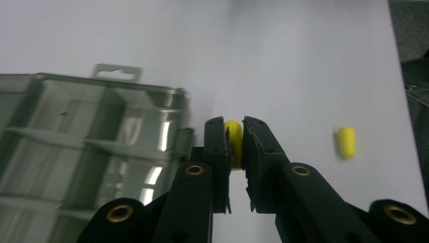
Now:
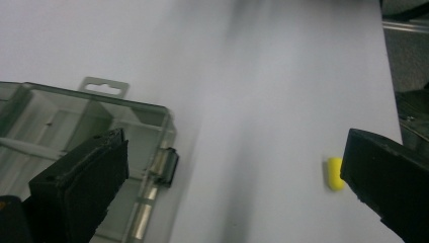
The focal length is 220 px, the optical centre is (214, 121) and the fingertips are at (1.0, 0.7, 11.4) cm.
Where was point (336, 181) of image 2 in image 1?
[348, 150]
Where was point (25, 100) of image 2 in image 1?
[38, 92]
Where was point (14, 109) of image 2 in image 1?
[30, 101]
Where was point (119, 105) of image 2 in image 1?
[134, 90]
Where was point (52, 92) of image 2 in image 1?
[65, 81]
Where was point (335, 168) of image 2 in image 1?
[347, 137]
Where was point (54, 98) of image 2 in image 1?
[66, 88]
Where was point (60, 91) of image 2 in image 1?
[73, 80]
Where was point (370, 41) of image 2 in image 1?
[376, 17]
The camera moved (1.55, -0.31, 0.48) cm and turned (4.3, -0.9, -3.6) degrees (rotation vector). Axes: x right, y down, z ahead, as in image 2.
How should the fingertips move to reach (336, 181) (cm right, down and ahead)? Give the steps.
Match in image 1: (348, 150)
Lens distortion: small
Corrected for the turn = (348, 150) rotated by (-4.3, 0.9, 3.6) degrees = (352, 176)
Shift in x = 352 − 336 = 16 px
Pixels from centre = 352 − 214 = 138 px
Depth = (focal length × move right − pixels from centre × move ahead) / shift = (220 × 1.55 − 138 × 0.48) / 16 = (341 − 66.24) / 16 = 274.76 / 16 = 17.2 cm
Right of the camera = (x − centre x) × depth / focal length = (336 − 214) × 17.2 / 220 = 9.5 cm
Down from the camera = (y − centre y) × depth / focal length = (181 − 121) × 17.2 / 220 = 4.7 cm
Offset = (right, down, depth) − fingertips = (9.5, 4.7, 17.2) − (1.0, 0.7, 11.4) = (8.5, 4.0, 5.8) cm
Between the fingers? no
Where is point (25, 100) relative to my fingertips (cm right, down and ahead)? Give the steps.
Match in image 1: (38, 92)
Lens distortion: small
Corrected for the turn = (38, 92) rotated by (-4.3, 0.9, 3.6) degrees = (47, 98)
Shift in x = 47 − 25 = 22 px
Pixels from centre = 47 − 214 = -167 px
Depth = (focal length × move right − pixels from centre × move ahead) / shift = (220 × 1.55 − (-167) × 0.48) / 22 = (341 − (-80.16)) / 22 = 421.16 / 22 = 19.1 cm
Right of the camera ≈ -16.6 cm
Down from the camera ≈ -1.8 cm
Offset = (right, down, depth) − fingertips = (-16.6, -1.8, 19.1) − (1.0, 0.7, 11.4) = (-17.6, -2.5, 7.7) cm
Between the fingers? no
